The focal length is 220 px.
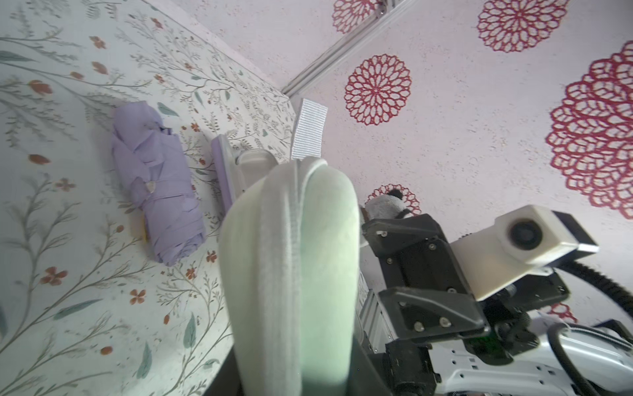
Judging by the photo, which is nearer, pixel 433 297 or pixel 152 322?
pixel 433 297

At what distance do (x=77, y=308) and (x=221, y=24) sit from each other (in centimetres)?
57.0

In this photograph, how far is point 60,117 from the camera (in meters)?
0.21

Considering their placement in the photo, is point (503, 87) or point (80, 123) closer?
point (80, 123)

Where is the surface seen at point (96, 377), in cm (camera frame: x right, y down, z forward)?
(-15.4, 12.8, 16.6)

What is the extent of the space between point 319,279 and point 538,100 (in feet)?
2.67

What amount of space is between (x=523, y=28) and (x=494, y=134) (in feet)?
0.81

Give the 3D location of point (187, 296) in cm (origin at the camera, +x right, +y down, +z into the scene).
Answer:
(-12.3, 10.2, 24.2)

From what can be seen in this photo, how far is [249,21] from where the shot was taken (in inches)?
21.10

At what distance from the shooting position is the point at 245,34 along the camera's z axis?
22.15 inches

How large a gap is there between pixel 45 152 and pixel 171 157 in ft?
0.31

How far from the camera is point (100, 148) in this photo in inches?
9.00

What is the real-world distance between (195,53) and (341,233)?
19.88 inches

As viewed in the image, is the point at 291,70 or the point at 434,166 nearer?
the point at 434,166

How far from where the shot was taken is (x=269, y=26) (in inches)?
22.51

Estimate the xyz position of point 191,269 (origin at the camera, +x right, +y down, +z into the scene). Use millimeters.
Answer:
(-126, 78, 255)

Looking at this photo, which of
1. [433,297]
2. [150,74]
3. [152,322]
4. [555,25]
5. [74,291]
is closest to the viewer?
[433,297]

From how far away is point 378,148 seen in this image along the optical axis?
0.73 meters

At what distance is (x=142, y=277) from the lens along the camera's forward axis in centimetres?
21.5

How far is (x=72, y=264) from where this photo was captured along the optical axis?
7.05 inches

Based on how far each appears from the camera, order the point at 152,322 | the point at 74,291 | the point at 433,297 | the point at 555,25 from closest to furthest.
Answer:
1. the point at 433,297
2. the point at 74,291
3. the point at 152,322
4. the point at 555,25

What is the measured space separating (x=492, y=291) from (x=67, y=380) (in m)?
0.32

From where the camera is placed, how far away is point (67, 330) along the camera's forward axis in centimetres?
16.4
